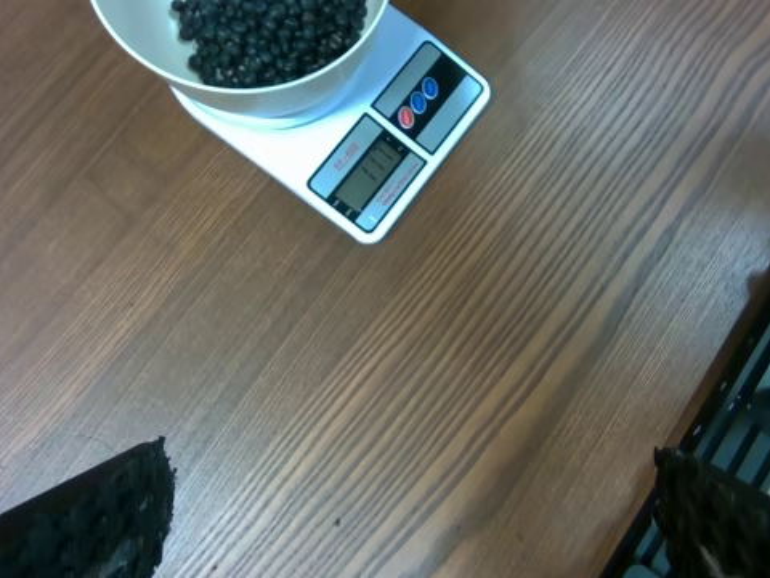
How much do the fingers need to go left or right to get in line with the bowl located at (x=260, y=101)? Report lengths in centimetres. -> 9.2 cm left.
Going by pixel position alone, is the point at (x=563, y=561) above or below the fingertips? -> Below.
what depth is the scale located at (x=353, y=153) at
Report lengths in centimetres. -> 35.6 cm.
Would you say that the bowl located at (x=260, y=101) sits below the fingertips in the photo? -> No.
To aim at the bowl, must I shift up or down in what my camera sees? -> Up.
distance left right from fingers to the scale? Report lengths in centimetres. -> 4.9 cm left.
